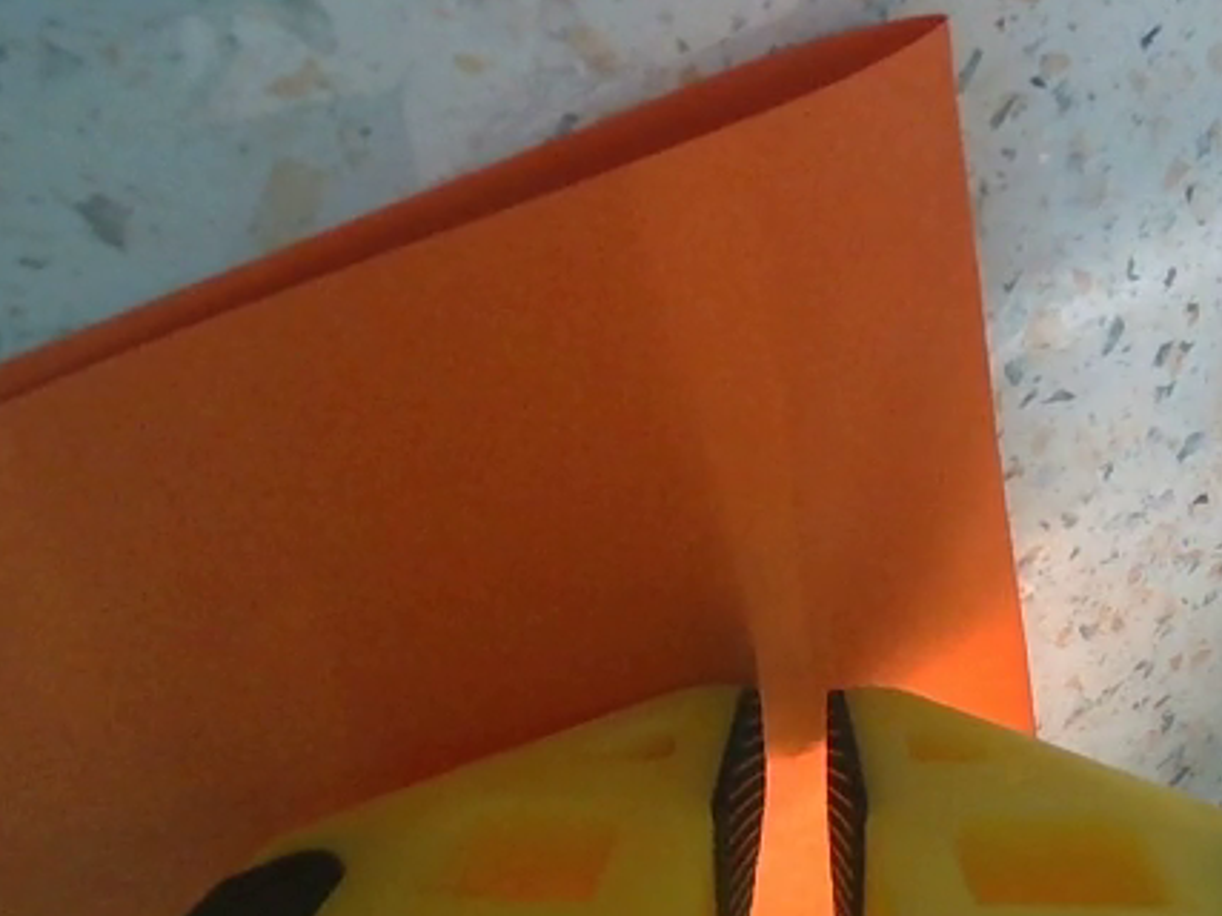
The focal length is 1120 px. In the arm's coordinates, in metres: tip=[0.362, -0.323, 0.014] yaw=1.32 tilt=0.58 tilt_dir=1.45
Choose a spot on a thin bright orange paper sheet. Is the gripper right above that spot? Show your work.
Thin bright orange paper sheet: pixel (613, 422)
Where the gripper would land: (787, 733)
Error right in the picture ≈ -0.014 m
Error up in the picture ≈ 0.034 m
Picture right, in the arm's axes = (cos(yaw), sin(yaw)) = (cos(1.32), sin(1.32)) = (0.248, 0.969)
Picture up, in the arm's axes = (-sin(yaw), cos(yaw)) = (-0.969, 0.248)
Move = error right × picture right + error up × picture up = -0.014 × (0.248, 0.969) + 0.034 × (-0.969, 0.248) = (-0.036, -0.005) m
Target = tip + move = (0.362, -0.323) + (-0.036, -0.005) = (0.326, -0.328) m
Distance to move = √((-0.036)² + (-0.005)²) = 0.036 m
Lined up (within 0.02 m)? 0.036 ≥ 0.02, so no
